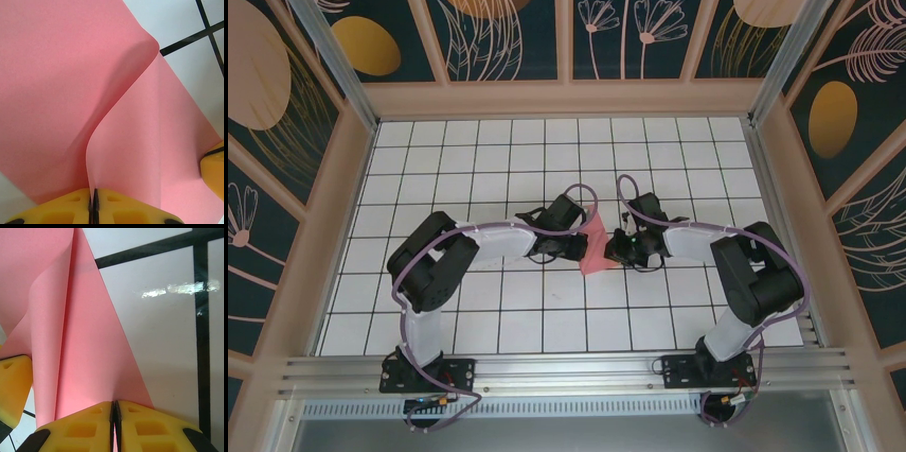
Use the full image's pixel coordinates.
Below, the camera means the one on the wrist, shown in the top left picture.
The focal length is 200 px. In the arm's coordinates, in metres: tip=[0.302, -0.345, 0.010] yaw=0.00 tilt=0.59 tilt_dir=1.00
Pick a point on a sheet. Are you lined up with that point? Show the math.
Sheet: pixel (46, 86)
Spot straight below the gripper: (93, 195)
Error right in the picture ≈ -0.022 m
Error up in the picture ≈ 0.050 m
Picture right, in the arm's axes = (cos(yaw), sin(yaw)) = (cos(0.00), sin(0.00)) = (1.000, 0.000)
Picture up, in the arm's axes = (-sin(yaw), cos(yaw)) = (0.000, 1.000)
Move = error right * picture right + error up * picture up = -0.022 * (1.000, 0.000) + 0.050 * (0.000, 1.000) = (-0.022, 0.050) m
Target = tip + move = (0.302, -0.345) + (-0.022, 0.050) = (0.280, -0.295) m
Length of the move = sqrt((-0.022)^2 + 0.050^2) = 0.055 m
Lined up (within 0.02 m)? 0.055 >= 0.02, so no
